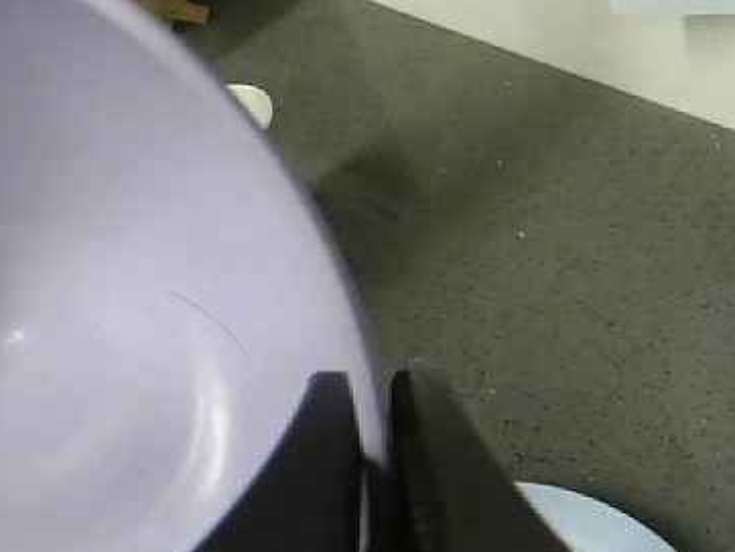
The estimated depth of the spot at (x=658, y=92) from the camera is seventy-three centimetres.
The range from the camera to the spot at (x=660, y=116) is seventy-two centimetres.
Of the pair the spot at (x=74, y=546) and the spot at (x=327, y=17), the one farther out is the spot at (x=327, y=17).
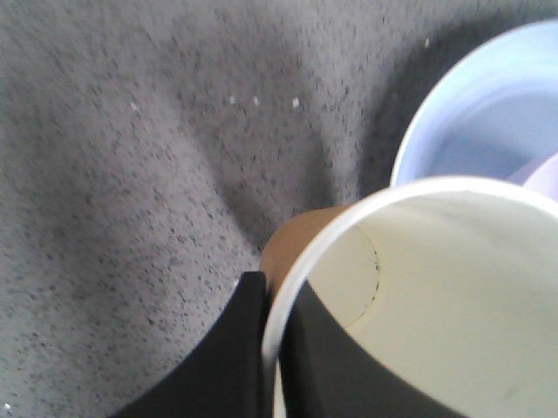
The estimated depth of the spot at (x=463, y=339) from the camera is thirteen centimetres.
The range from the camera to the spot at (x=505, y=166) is twenty-five centimetres.
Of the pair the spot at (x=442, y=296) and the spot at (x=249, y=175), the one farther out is the spot at (x=249, y=175).
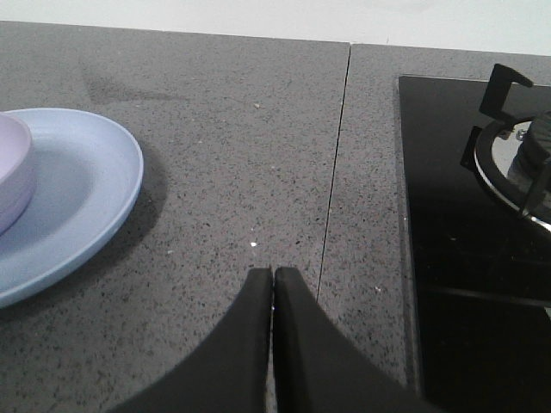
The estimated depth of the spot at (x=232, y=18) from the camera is sixty-two centimetres.
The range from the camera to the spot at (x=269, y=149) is forty-one centimetres.
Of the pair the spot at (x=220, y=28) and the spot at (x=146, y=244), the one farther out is the spot at (x=220, y=28).
